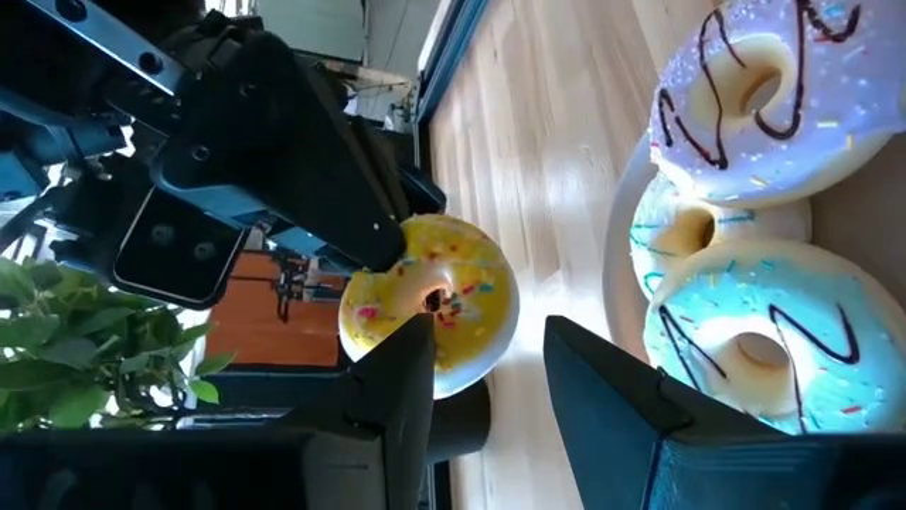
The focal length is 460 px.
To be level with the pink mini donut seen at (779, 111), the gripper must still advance 6.1 cm.
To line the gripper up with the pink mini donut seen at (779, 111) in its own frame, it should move 9.6 cm to the right and 5.0 cm up.
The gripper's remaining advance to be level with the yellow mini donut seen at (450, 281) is 1.9 cm.
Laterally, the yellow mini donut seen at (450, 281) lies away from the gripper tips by 1.2 cm to the left.
